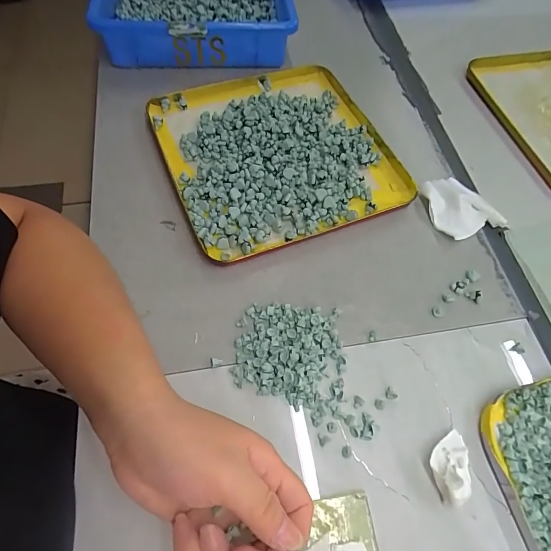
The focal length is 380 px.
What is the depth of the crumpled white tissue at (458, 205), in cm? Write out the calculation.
Edges: (432, 180), (504, 228)
True span ≈ 9.3 cm
Span in pixels = √((504 - 432)² + (228 - 180)²) = 87 px
Distance from the camera = focal length × true span / span in pixels = 380 × 9.3 / 87 = 40.6 cm
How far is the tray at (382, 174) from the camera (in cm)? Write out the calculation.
Edges: (175, 187), (371, 122)
True span ≈ 23.4 cm
Span in pixels = √((371 - 175)² + (187 - 122)²) = 206 px
Distance from the camera = focal length × true span / span in pixels = 380 × 23.4 / 206 = 43.2 cm
